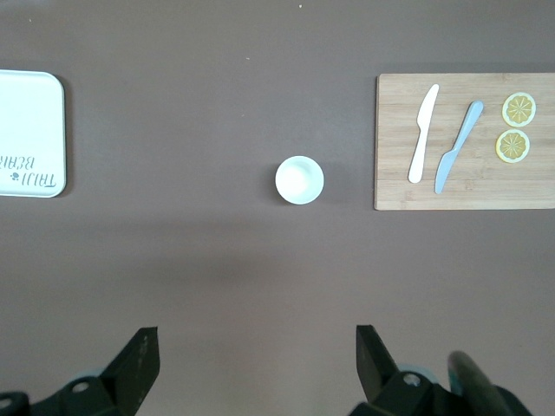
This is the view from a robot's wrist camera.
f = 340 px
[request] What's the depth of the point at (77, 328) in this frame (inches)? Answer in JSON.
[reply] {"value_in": 25.2}
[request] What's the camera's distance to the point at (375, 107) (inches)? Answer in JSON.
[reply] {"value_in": 23.4}
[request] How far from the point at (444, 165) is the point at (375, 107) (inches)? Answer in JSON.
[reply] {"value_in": 6.3}
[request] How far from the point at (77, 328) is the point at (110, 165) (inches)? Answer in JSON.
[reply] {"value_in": 12.7}
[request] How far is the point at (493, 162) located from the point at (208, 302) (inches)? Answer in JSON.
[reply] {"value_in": 22.9}
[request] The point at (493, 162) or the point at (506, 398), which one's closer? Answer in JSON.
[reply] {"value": "point at (506, 398)"}
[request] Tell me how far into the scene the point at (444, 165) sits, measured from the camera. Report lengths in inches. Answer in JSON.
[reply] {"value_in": 23.4}
